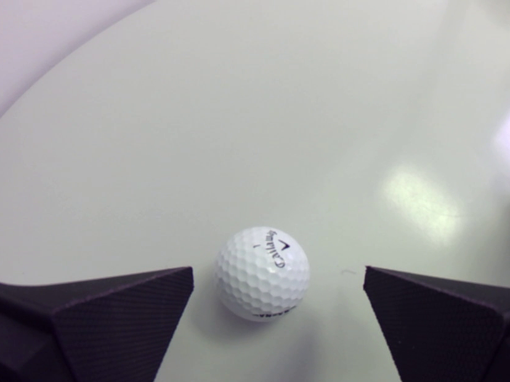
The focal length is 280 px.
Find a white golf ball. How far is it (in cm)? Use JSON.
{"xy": [262, 273], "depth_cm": 10.6}
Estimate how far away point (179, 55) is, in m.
0.228
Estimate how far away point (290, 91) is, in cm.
20.0
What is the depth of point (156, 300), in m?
0.080
